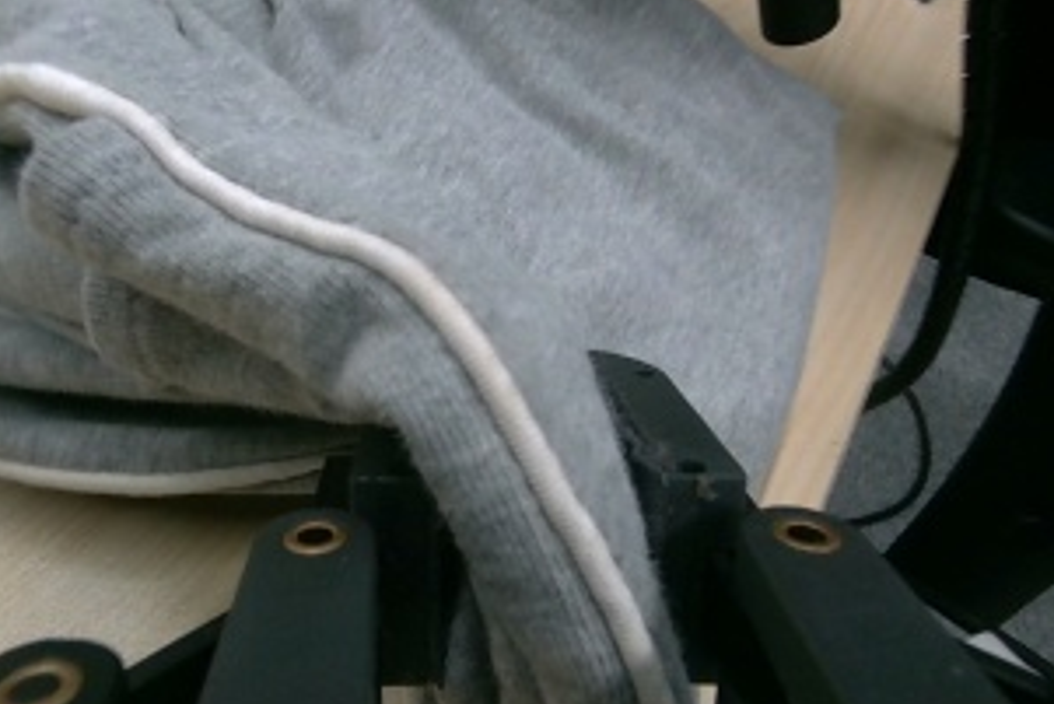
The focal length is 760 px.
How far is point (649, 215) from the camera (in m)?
0.19
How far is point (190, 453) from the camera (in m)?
0.10
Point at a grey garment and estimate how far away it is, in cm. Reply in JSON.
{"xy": [71, 443], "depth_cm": 9.8}
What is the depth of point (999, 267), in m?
0.27
